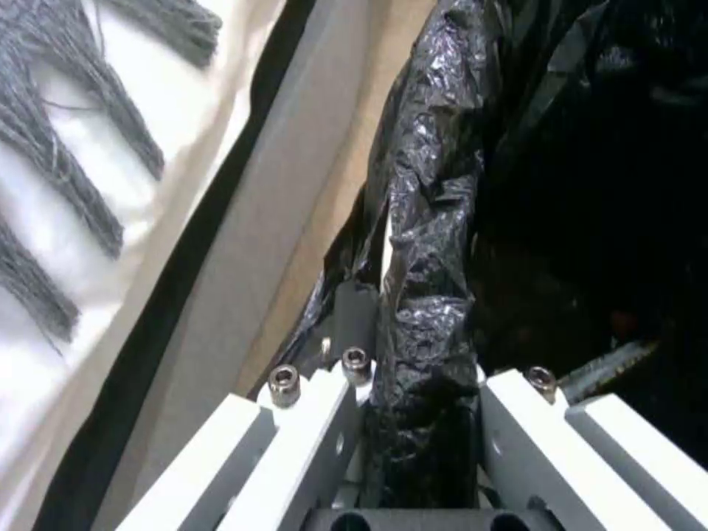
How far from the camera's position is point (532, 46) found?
14.8 cm

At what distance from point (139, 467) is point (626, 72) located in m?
0.505

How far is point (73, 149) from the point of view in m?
0.231

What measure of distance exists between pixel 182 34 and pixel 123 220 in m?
0.123

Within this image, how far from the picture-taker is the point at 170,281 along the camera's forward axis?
37.6 cm

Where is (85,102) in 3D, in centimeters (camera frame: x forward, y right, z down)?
(23.5, -17.8, -8.1)

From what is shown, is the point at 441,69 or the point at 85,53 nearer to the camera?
the point at 441,69

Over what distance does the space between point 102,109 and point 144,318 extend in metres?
0.158

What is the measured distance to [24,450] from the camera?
0.222 metres

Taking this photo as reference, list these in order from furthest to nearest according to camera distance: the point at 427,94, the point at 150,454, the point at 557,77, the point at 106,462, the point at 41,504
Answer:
1. the point at 150,454
2. the point at 106,462
3. the point at 41,504
4. the point at 557,77
5. the point at 427,94

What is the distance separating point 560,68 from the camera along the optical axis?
0.157 metres

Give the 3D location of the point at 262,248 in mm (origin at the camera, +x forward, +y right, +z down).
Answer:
(553, -144, -23)

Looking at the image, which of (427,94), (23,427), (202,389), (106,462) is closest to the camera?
(427,94)

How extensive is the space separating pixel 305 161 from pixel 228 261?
0.213m

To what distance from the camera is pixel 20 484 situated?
225 mm

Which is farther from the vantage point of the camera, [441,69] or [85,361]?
[85,361]

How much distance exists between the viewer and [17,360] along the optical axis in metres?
0.213

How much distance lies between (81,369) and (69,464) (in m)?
0.084

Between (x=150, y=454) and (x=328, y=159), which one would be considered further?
(x=328, y=159)

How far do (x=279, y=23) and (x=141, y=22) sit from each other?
30.8 cm

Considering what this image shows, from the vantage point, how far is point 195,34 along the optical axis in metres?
0.299

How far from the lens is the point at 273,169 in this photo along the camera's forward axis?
21.52 inches

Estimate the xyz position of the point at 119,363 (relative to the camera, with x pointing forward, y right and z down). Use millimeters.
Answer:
(321, -213, 65)
